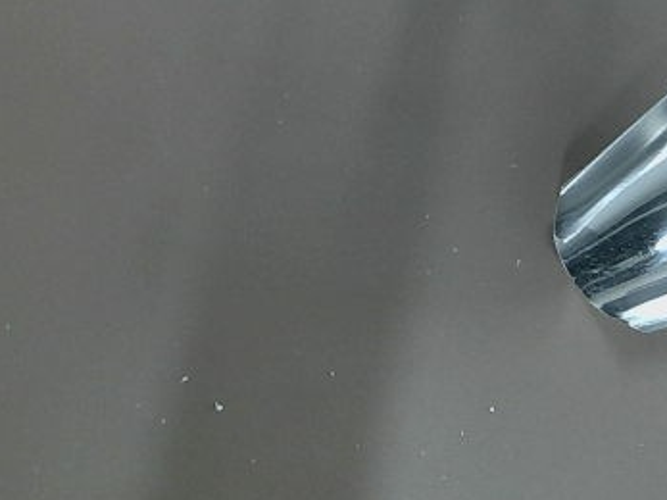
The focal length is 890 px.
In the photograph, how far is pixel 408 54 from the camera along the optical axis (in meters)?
0.388

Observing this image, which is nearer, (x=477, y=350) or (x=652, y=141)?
(x=652, y=141)

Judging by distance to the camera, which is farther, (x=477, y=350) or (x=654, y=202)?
(x=477, y=350)

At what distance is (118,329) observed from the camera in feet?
1.326

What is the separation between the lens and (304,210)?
393 millimetres

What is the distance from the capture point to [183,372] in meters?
0.400

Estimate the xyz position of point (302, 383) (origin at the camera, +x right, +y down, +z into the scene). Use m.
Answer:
(-0.013, 0.058, 0.392)

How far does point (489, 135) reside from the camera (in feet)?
1.255

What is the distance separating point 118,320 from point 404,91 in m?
0.161

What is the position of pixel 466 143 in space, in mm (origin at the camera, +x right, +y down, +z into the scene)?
(58, -47, 384)

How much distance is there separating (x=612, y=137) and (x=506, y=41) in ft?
0.206

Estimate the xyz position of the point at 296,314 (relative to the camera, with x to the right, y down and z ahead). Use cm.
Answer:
(-1.5, 2.8, 39.3)

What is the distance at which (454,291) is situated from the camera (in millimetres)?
383

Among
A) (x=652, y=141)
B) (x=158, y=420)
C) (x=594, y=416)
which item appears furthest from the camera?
(x=158, y=420)

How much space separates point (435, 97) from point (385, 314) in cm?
9.8

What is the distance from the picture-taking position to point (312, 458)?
391 mm

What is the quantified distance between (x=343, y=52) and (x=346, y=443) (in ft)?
0.559

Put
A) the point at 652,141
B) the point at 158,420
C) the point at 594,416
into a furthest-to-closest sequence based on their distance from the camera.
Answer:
the point at 158,420 > the point at 594,416 > the point at 652,141

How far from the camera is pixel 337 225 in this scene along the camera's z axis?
391 millimetres

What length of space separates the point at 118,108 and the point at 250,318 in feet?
0.364

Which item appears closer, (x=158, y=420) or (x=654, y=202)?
(x=654, y=202)

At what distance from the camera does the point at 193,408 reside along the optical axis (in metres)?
0.399

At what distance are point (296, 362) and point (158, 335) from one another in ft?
0.203
